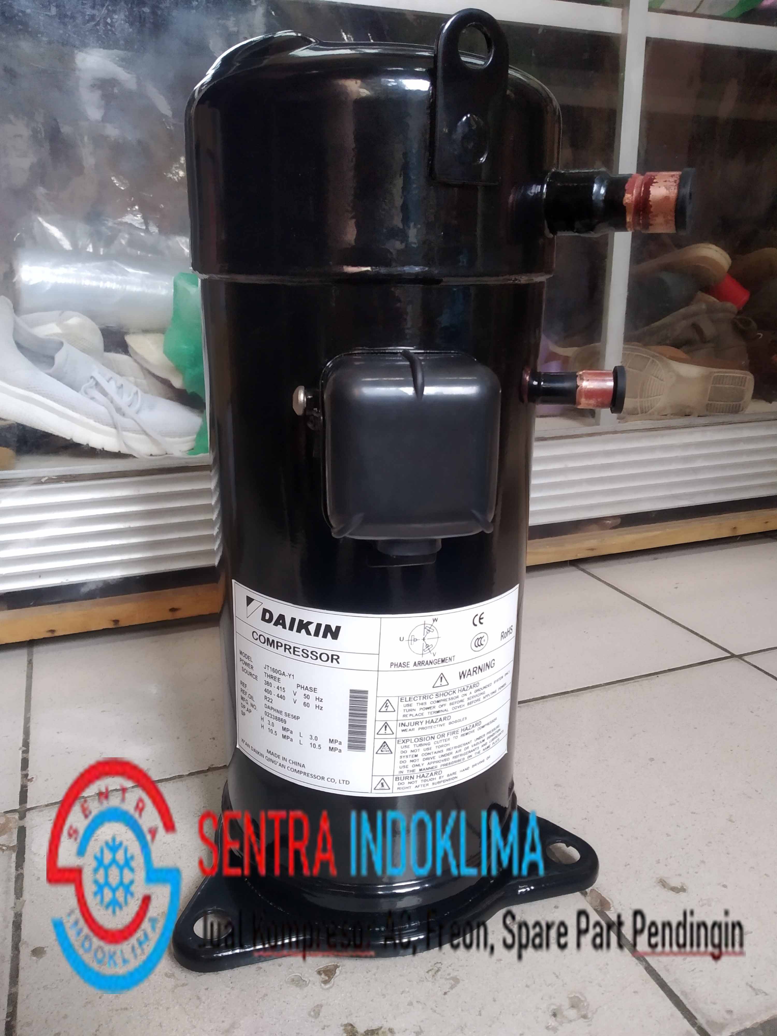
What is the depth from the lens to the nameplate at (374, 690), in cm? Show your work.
Opposite edges: (235, 688), (511, 688)
Real span across the view ≈ 13.4 cm
Apparent span = 511 - 235 = 276 px
Focal length ≈ 780 px
Depth = focal length · real span / apparent span = 780 · 13.4 / 276 = 37.9 cm
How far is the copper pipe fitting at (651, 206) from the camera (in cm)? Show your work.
Opposite edges: (654, 172), (654, 233)
Real span across the view ≈ 2.6 cm
Apparent span = 233 - 172 = 61 px
Depth = focal length · real span / apparent span = 780 · 2.6 / 61 = 33.2 cm
